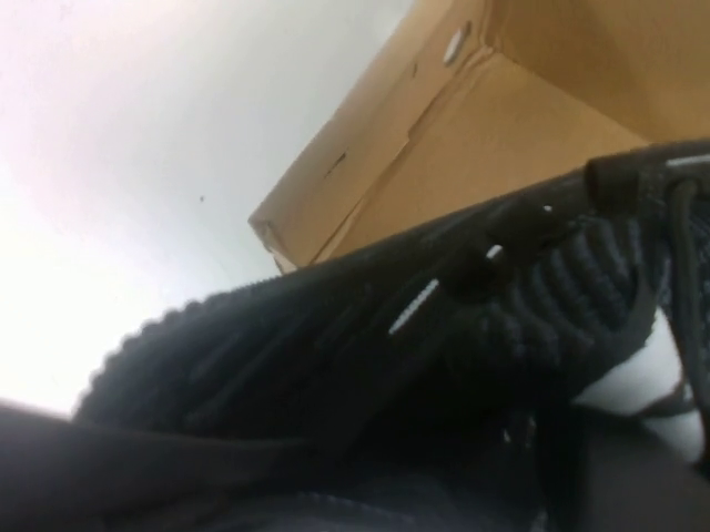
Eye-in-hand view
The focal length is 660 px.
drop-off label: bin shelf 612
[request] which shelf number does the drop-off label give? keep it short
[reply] shelf 612
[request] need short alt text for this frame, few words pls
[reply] Black ribbed object by a cardboard box
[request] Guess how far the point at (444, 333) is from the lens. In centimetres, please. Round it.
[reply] 13 centimetres.
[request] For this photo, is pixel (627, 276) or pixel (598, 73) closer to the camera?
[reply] Pixel (627, 276).
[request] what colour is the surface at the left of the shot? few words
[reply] white or pale grey
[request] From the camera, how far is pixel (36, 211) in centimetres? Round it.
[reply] 44 centimetres.
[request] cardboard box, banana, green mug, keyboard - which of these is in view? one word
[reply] box
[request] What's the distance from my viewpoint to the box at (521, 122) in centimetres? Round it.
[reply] 44 centimetres.
